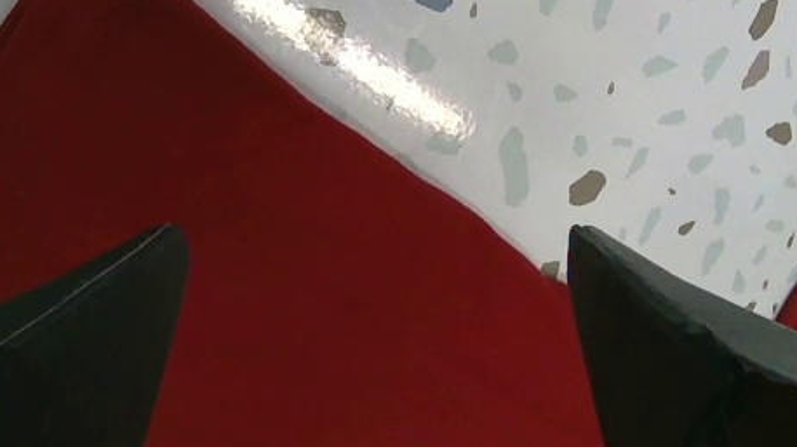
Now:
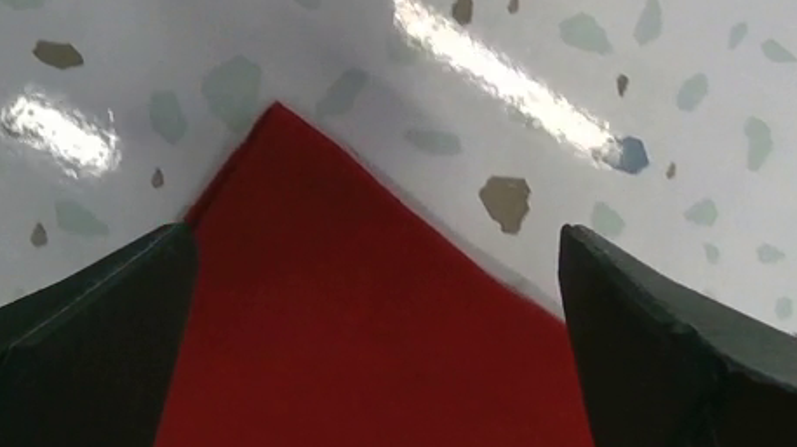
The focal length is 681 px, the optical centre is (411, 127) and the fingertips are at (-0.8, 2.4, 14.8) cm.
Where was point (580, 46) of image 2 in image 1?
out of view
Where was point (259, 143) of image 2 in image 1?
out of view
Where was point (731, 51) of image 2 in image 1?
out of view
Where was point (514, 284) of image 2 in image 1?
[339, 117]
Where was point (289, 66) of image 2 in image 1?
out of view
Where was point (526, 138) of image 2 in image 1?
out of view
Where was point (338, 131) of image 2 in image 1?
out of view
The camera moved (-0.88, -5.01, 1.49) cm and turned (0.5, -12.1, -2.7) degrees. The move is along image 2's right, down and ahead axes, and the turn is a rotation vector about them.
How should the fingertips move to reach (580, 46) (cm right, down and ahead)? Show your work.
Same point in image 1: out of view, so can't triangulate
Estimated depth ≈ 19.3 cm
Right of the camera = (x − centre x) × depth / focal length = (580 − 411) × 19.3 / 681 = 4.8 cm
Down from the camera = (y − centre y) × depth / focal length = (46 − 127) × 19.3 / 681 = -2.3 cm
From the fingertips = (right, down, depth) − fingertips = (4.8, -2.3, 19.3) − (-0.8, 2.4, 14.8) = (5.6, -4.7, 4.5) cm
Between the fingers? no
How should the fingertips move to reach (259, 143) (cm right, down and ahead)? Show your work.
Same point in image 1: out of view, so can't triangulate
Estimated depth ≈ 17.9 cm
Right of the camera = (x − centre x) × depth / focal length = (259 − 411) × 17.9 / 681 = -4.0 cm
Down from the camera = (y − centre y) × depth / focal length = (143 − 127) × 17.9 / 681 = 0.4 cm
From the fingertips = (right, down, depth) − fingertips = (-4.0, 0.4, 17.9) − (-0.8, 2.4, 14.8) = (-3.2, -2.0, 3.1) cm
Between the fingers? no
